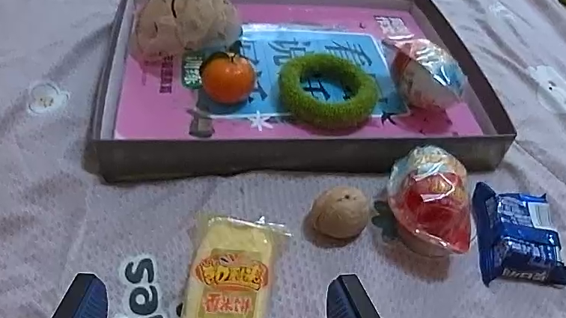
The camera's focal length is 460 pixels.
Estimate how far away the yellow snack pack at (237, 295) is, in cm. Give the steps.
True size ≈ 4.0 cm
Opposite edges: (186, 286), (269, 302)
Size in the image = sqrt((269 - 186)^2 + (302 - 286)^2) = 85 px
Distance from the camera = focal length * true size / size in the image = 460 * 4.0 / 85 = 21.6 cm
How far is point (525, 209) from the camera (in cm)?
25.4
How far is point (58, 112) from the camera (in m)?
0.325
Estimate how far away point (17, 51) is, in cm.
37.5
